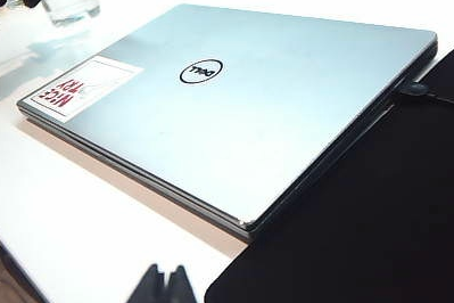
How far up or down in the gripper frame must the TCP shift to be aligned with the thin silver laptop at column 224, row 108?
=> Down: 139mm.
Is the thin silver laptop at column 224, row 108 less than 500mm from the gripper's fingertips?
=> Yes.
